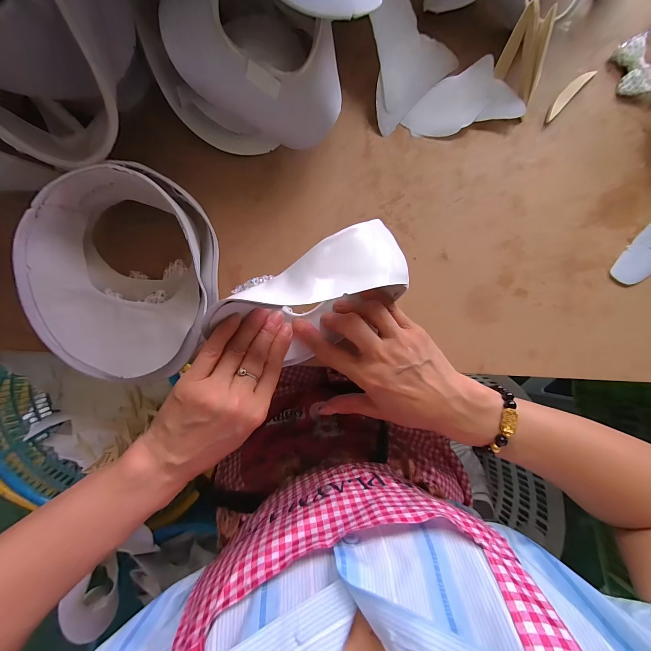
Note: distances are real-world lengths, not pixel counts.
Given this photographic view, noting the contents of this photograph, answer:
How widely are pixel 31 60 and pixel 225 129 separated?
12.9cm

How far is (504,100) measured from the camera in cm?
28.8

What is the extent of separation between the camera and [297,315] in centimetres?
26.8

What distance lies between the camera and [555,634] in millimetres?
147

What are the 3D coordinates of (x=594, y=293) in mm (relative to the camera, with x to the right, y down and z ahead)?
(270, -32, 293)

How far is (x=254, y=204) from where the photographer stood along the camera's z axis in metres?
0.28

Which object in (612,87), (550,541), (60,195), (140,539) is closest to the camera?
(60,195)

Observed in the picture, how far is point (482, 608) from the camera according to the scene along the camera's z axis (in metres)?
0.16

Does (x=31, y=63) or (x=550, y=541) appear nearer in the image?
(x=31, y=63)

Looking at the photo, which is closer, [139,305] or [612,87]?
[139,305]

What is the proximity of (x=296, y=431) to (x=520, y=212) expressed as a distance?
1.188 feet

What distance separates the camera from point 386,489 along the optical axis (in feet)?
0.79

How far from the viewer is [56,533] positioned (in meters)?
0.19

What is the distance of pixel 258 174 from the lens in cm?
27.8

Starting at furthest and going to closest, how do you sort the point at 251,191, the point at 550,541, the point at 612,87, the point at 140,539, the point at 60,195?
the point at 550,541 → the point at 140,539 → the point at 612,87 → the point at 251,191 → the point at 60,195

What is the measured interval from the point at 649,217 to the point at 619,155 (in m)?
0.07

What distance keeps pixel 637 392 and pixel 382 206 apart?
58.8 centimetres

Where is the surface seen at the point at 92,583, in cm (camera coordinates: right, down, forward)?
(-53.1, 58.7, 66.5)

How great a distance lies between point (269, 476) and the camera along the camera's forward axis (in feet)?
1.14

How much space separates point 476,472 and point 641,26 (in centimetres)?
106.6

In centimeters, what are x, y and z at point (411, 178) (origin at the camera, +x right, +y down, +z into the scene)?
(8.5, -14.5, 28.9)

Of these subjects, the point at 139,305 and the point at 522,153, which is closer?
the point at 139,305

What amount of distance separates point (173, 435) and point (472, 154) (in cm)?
36.9
